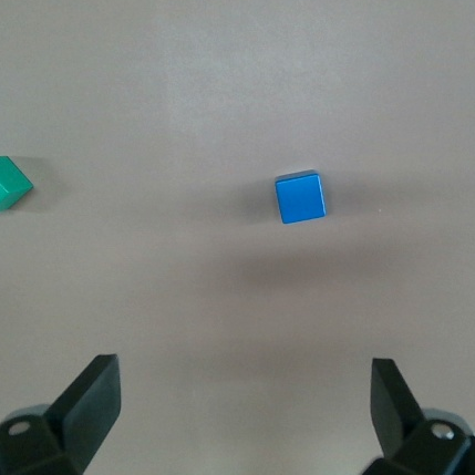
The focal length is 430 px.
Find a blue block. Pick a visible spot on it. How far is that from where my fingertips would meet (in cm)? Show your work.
Where the fingertips would meet: at (249, 367), depth: about 16.4 cm
Blue block: at (300, 192), depth: about 47.5 cm
Ahead = object depth - fingertip depth = 47.5 - 16.4 = 31.1 cm
Right of the fingertips: about 3.6 cm
Down from the fingertips: about -8.1 cm
Distance = sqrt(ahead^2 + right^2 + down^2) = sqrt(31.1^2 + 3.6^2 + (-8.1)^2) = 32.3 cm
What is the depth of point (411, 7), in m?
0.482
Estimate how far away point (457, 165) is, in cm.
51.6
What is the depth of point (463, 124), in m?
0.507
